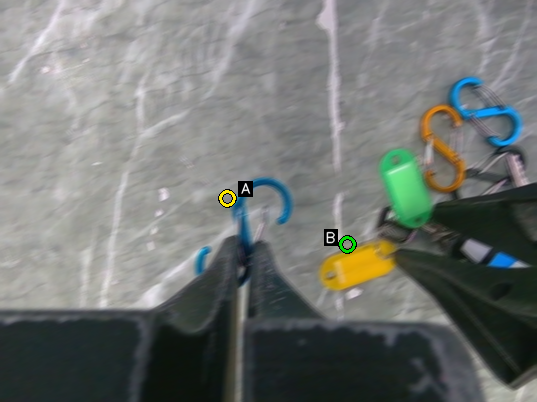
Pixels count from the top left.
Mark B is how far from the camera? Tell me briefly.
I'd say 22.4 cm.

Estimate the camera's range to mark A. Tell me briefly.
Mark A sits about 21.2 cm away.

